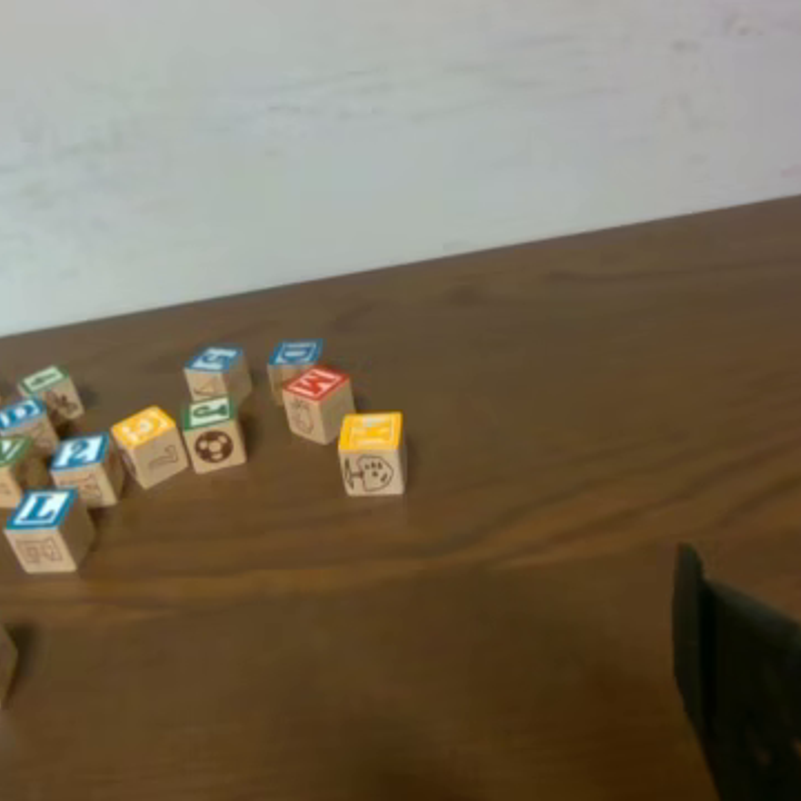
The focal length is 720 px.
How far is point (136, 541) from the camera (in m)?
0.374
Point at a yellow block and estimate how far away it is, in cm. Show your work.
Pixel: (372, 432)
Edge pixels: (340, 433), (400, 430)
Size in pixels = √((400 - 340)² + (433 - 430)²) = 60 px
True size ≈ 3.0 cm
Distance = focal length × true size / size in pixels = 720 × 3.0 / 60 = 36.0 cm
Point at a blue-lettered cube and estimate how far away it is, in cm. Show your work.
Pixel: (50, 523)
Edge pixels: (5, 534), (92, 527)
Size in pixels = √((92 - 5)² + (534 - 527)²) = 87 px
True size ≈ 4.2 cm
Distance = focal length × true size / size in pixels = 720 × 4.2 / 87 = 34.8 cm
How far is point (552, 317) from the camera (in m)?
0.489
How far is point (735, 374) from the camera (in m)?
0.398
